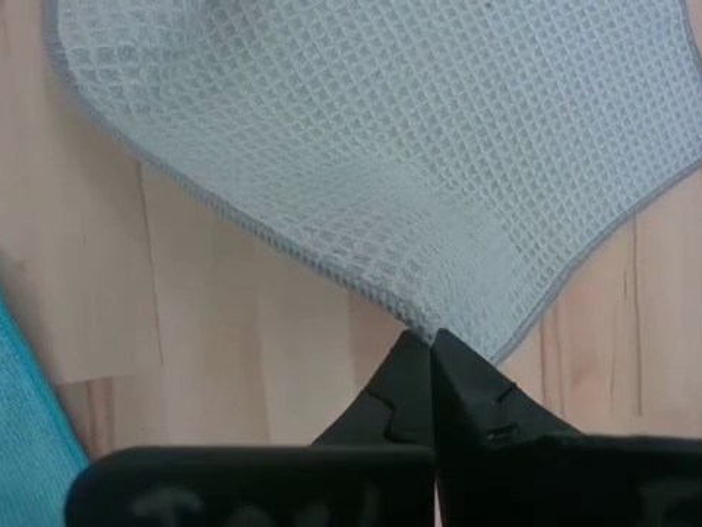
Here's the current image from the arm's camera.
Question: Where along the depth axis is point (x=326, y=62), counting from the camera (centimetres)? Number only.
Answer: 22.6

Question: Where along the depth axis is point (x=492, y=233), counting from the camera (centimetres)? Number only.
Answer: 25.3

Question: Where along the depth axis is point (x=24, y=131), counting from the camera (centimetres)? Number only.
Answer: 20.0

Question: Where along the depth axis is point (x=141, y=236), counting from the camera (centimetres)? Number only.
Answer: 21.2

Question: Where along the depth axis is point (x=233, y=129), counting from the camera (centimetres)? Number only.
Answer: 21.3

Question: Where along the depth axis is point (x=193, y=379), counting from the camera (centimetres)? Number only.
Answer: 22.0

